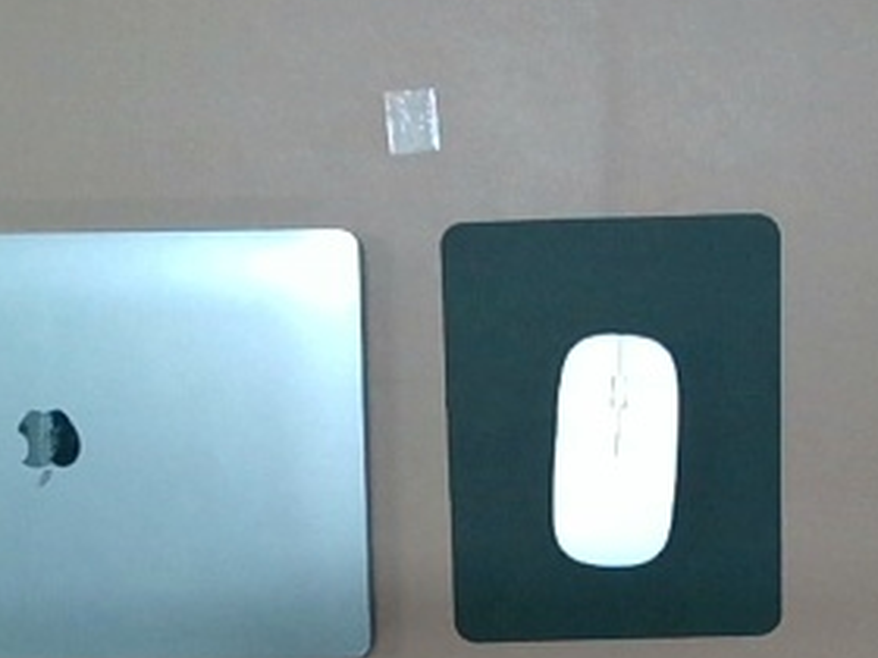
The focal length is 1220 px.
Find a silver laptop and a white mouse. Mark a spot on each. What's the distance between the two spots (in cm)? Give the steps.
Silver laptop: at (42, 443), depth ≈ 58.9 cm
White mouse: at (622, 386), depth ≈ 59.3 cm
Difference in the image plane ≈ 28.3 cm
Depth difference = 59.3 − 58.9 = 0.4 cm
Straight-line distance = √(difference in the image plane² + depth difference²) = √(28.3² + 0.4²) = 28.3 cm
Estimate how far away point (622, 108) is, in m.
0.58
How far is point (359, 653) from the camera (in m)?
0.60
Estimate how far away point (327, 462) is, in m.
0.59
